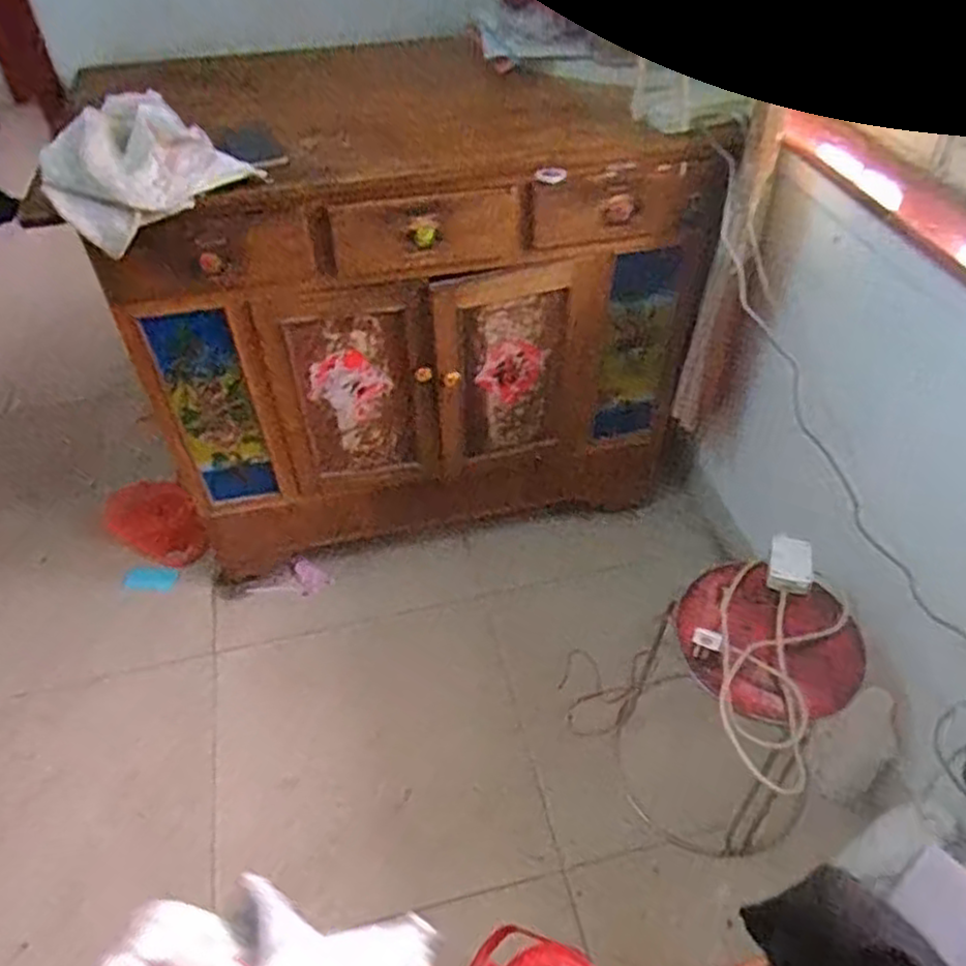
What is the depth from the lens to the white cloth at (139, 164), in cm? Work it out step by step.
Opposite edges: (40, 154), (266, 179)
Physical size across the view ~ 34.0 cm
Size in pixels = sqrt((266 - 40)**2 + (179 - 154)**2) = 227 px
Focal length ~ 750 px
Distance = focal length * physical size / size in pixels = 750 * 34.0 / 227 = 112.3 cm
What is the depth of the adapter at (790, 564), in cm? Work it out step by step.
Opposite edges: (789, 536), (789, 593)
Physical size across the view ~ 9.2 cm
Size in pixels = 593 - 536 = 57 px
Distance = focal length * physical size / size in pixels = 750 * 9.2 / 57 = 121.1 cm
